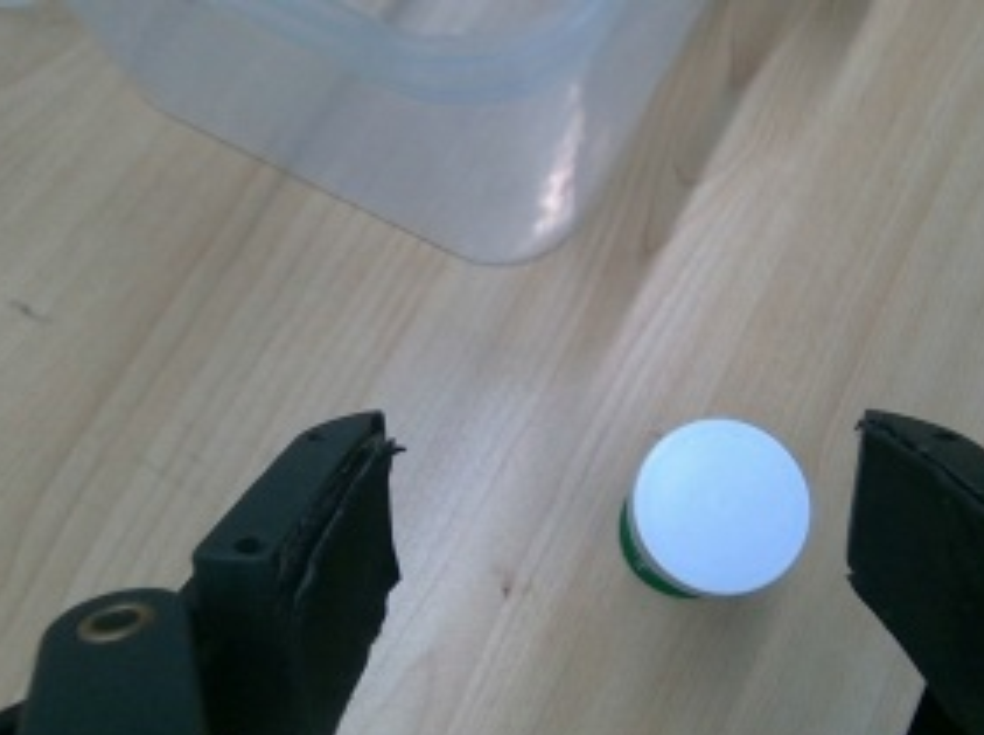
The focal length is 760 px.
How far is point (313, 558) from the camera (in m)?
0.073
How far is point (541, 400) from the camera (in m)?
0.233
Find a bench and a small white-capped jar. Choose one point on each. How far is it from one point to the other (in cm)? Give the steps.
Bench: pixel (26, 264), depth ≈ 25.0 cm
Small white-capped jar: pixel (712, 512), depth ≈ 17.1 cm
Offset across the image ≈ 22.2 cm
Depth offset = 25.0 - 17.1 = 7.9 cm
Straight-line distance = √(offset across the image² + depth offset²) = √(22.2² + 7.9²) = 23.6 cm
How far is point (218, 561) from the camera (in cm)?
6.7
